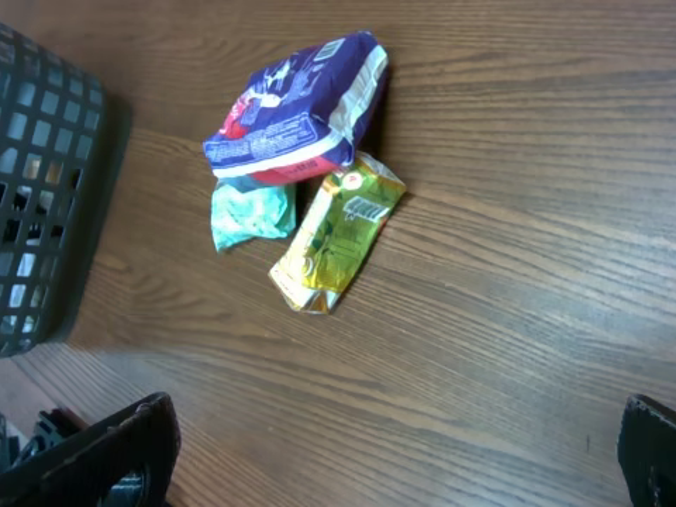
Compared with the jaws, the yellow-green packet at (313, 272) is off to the left.
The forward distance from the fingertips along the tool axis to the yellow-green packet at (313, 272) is 24.9 centimetres.
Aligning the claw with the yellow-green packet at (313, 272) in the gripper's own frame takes 6.7 centimetres left and 9.4 centimetres down.
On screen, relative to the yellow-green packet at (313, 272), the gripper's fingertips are lower.
